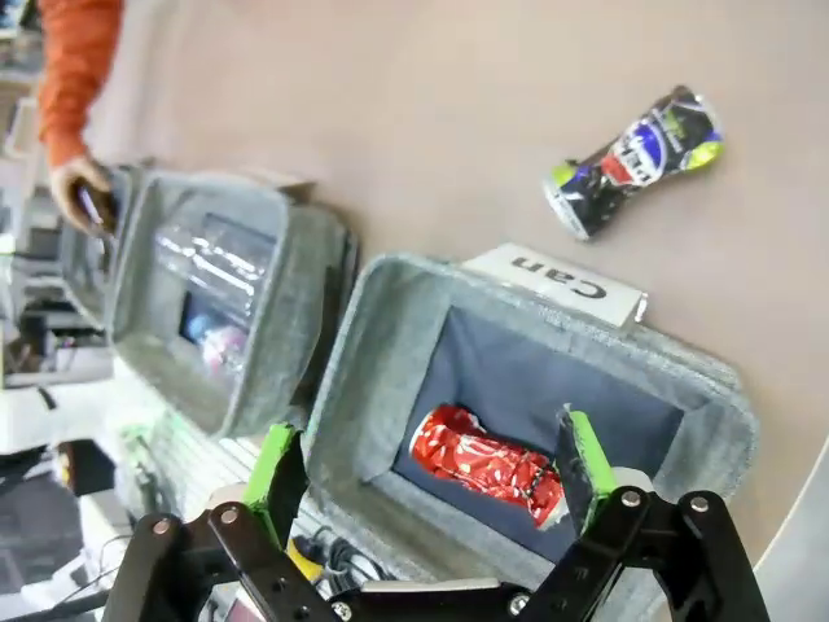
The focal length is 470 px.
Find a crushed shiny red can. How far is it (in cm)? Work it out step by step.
Location: (490, 465)
Endpoints: (473, 491), (504, 438)
Size in pixels = sqrt((504 - 473)^2 + (491 - 438)^2) = 61 px
True size: about 4.6 cm
Distance = focal length * true size / size in pixels = 470 * 4.6 / 61 = 35.4 cm
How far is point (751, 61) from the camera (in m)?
0.258
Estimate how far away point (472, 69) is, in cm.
37.6
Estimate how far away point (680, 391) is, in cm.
29.0
